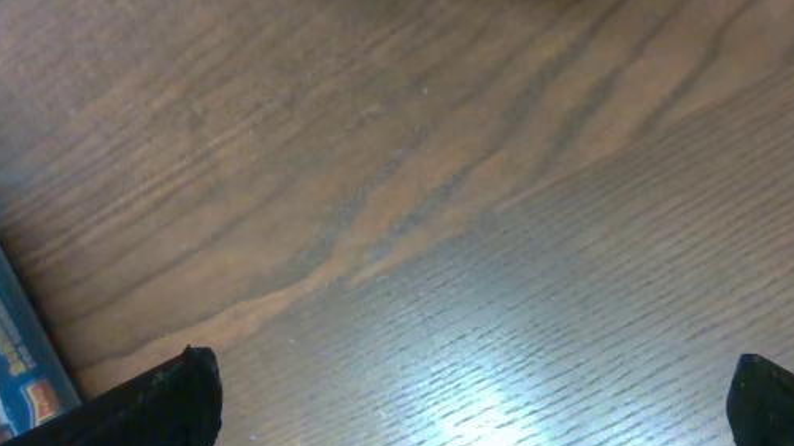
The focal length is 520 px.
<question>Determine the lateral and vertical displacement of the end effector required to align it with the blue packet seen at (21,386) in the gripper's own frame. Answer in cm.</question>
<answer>21.0 left, 10.4 down</answer>
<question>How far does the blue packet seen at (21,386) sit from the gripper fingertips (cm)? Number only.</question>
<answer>25.8</answer>
